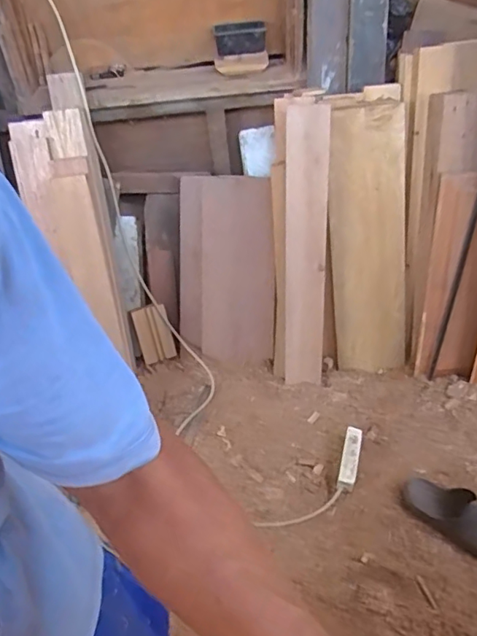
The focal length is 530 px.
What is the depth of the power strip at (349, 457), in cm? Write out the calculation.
Edges: (355, 427), (345, 488)
True size ≈ 15.3 cm
Size in the image = √((355 - 345)² + (488 - 427)²) = 62 px
Distance from the camera = focal length × true size / size in the image = 530 × 15.3 / 62 = 130.8 cm
